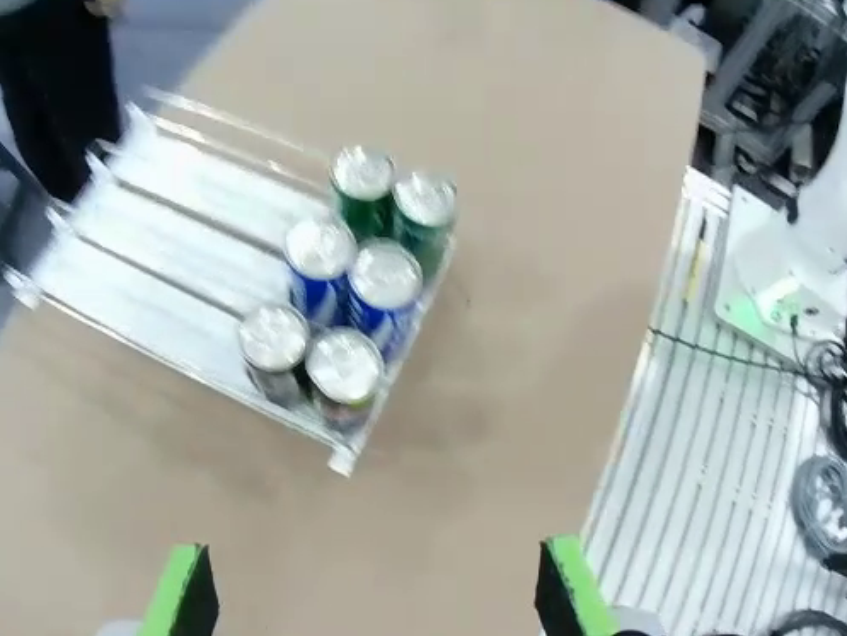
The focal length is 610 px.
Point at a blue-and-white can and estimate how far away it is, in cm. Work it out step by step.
Location: (384, 278)
Edge pixels: (349, 292), (414, 307)
Apparent size = √((414 - 349)² + (307 - 292)²) = 67 px
Physical size ≈ 4.8 cm
Distance = focal length × physical size / apparent size = 610 × 4.8 / 67 = 43.7 cm
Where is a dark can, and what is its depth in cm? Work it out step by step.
Location: (275, 335)
Edge pixels: (244, 356), (304, 356)
Apparent size = 304 - 244 = 60 px
Physical size ≈ 4.3 cm
Distance = focal length × physical size / apparent size = 610 × 4.3 / 60 = 43.7 cm
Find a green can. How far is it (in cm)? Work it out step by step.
Location: (362, 173)
Edge pixels: (336, 193), (389, 193)
Apparent size = 389 - 336 = 53 px
Physical size ≈ 4.1 cm
Distance = focal length × physical size / apparent size = 610 × 4.1 / 53 = 47.2 cm
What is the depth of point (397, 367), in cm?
55.8
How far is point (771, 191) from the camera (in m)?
1.798
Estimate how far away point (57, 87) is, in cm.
100.1
